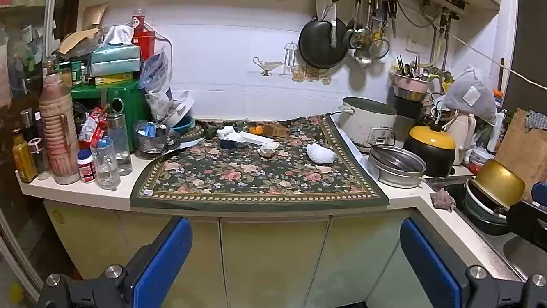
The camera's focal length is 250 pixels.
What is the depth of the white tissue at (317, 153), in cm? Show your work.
Real span ≈ 9.8 cm
Edges: (307, 148), (333, 161)
Span in pixels = √((333 - 307)² + (161 - 148)²) = 29 px
Distance from the camera = focal length × real span / span in pixels = 250 × 9.8 / 29 = 84.5 cm
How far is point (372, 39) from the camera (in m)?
0.943
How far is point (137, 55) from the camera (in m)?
0.689
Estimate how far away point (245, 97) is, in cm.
102.3
